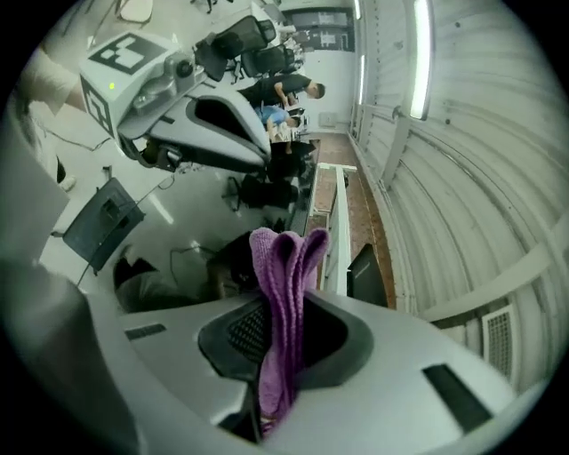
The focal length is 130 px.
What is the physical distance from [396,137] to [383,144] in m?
0.931

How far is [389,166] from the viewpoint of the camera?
1661 mm

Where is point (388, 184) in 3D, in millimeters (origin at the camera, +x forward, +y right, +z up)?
(1866, 1700, 704)

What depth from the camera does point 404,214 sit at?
1412 mm

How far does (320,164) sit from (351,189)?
1087 mm

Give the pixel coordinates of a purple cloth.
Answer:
(285, 266)

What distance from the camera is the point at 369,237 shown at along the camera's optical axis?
1325 millimetres

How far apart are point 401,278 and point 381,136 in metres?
2.780

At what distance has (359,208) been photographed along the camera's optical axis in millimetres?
1627

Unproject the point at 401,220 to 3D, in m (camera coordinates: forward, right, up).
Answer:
(1.440, 1.495, 0.076)

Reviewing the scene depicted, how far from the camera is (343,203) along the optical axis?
0.731 m

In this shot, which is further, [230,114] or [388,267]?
[388,267]

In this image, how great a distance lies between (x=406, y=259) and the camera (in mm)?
1017

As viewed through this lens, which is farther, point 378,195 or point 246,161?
point 378,195

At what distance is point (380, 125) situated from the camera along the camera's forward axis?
209.8cm

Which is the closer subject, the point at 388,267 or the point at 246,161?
the point at 246,161

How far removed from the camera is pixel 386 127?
1.878m

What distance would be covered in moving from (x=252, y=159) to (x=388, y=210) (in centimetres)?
185.8
